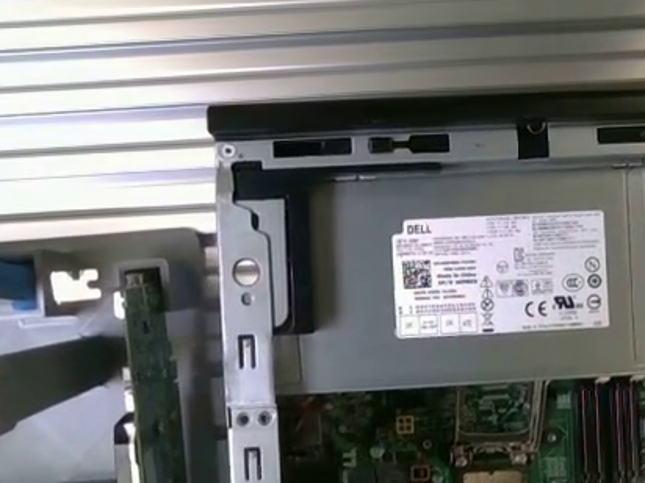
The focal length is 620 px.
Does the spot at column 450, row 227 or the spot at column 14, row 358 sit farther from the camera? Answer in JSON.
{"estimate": "spot at column 14, row 358"}
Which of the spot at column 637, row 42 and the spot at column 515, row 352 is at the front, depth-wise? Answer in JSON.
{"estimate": "spot at column 515, row 352"}
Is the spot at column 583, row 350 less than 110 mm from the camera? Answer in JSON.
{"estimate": false}
